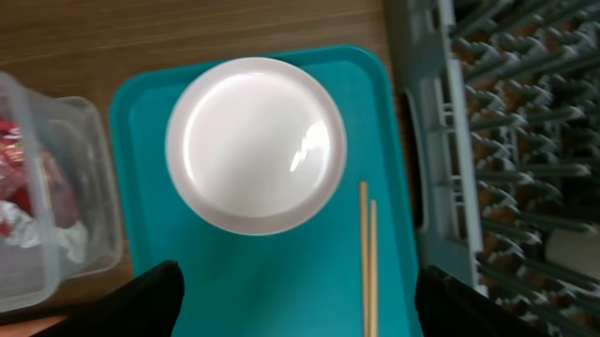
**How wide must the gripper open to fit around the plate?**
188 millimetres

